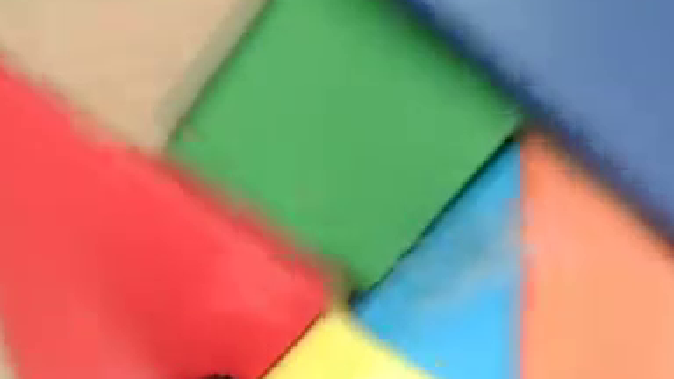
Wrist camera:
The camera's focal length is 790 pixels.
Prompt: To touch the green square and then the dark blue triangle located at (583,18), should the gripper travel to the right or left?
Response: right

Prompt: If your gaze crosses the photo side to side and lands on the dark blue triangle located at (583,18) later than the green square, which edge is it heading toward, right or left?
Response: right

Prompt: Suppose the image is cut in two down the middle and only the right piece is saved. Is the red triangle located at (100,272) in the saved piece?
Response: no

